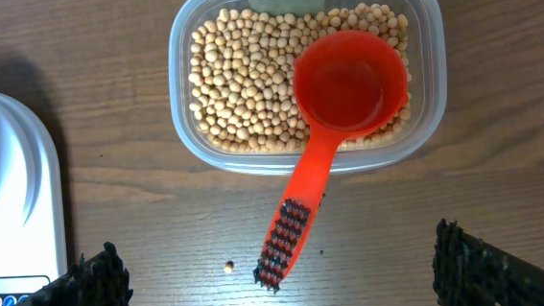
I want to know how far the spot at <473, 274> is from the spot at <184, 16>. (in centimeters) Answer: roughly 18.9 cm
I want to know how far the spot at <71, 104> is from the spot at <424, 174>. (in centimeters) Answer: roughly 30.5 cm
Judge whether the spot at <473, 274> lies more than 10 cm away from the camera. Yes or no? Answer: no
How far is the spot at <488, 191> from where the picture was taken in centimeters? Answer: roughly 23.6 cm
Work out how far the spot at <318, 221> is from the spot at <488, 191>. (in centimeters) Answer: roughly 13.1 cm
